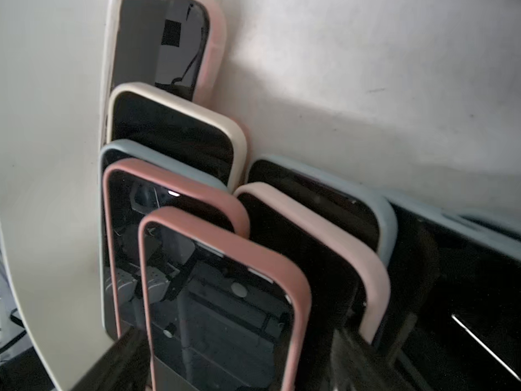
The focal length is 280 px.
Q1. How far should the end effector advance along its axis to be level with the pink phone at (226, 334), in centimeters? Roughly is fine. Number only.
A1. 1

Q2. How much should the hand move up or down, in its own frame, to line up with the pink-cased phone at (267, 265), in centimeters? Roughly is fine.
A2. 2 up

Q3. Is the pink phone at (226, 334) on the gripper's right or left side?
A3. left

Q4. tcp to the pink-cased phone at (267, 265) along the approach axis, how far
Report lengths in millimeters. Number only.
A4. 8

